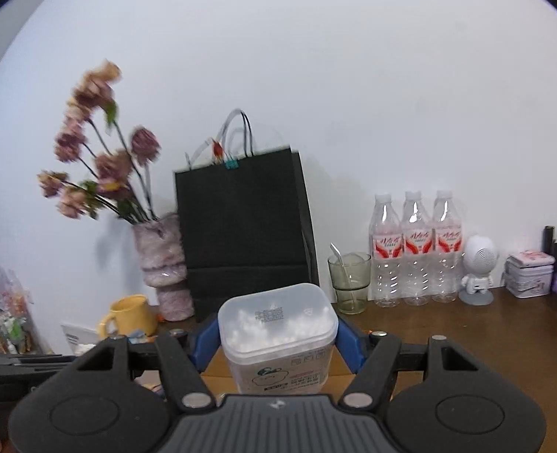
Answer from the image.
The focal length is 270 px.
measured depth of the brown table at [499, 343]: 29.7 cm
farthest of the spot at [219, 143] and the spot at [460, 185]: The spot at [219, 143]
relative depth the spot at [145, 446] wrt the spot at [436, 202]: -44.9 cm
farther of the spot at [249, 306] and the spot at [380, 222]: The spot at [380, 222]
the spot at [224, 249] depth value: 51.2 cm
